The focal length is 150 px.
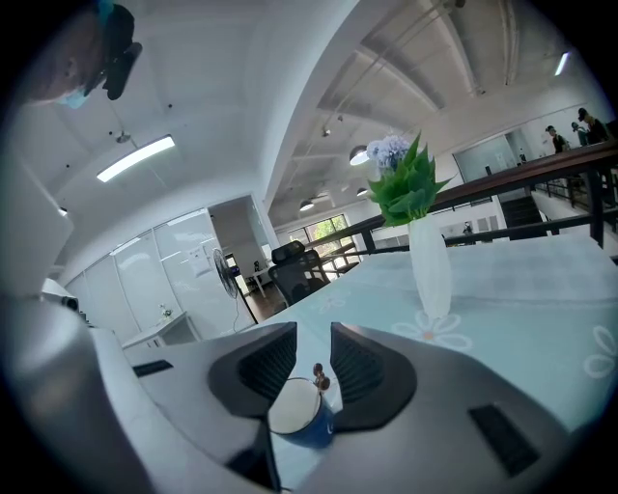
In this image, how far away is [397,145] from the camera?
201 millimetres

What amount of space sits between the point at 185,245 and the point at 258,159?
6.563ft

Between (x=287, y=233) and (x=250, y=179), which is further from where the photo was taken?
(x=287, y=233)

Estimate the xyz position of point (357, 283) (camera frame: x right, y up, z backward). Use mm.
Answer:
(197, -147, -595)

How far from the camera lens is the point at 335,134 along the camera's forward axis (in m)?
3.230

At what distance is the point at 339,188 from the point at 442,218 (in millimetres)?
3846

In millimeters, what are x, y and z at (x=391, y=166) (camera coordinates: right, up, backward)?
(146, 151, -225)

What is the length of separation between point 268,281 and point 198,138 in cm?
430.6

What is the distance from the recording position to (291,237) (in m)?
5.019

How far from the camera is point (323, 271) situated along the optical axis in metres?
1.352

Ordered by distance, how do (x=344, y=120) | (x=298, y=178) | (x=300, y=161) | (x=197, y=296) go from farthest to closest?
(x=298, y=178)
(x=300, y=161)
(x=344, y=120)
(x=197, y=296)

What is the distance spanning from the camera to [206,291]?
2.145 m

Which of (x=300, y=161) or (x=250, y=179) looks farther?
(x=300, y=161)

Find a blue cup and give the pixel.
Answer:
(307, 430)

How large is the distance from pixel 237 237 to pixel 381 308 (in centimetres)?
425.6

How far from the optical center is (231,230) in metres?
3.844

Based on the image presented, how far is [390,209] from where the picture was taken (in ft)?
0.695

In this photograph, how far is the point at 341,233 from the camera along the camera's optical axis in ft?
4.147
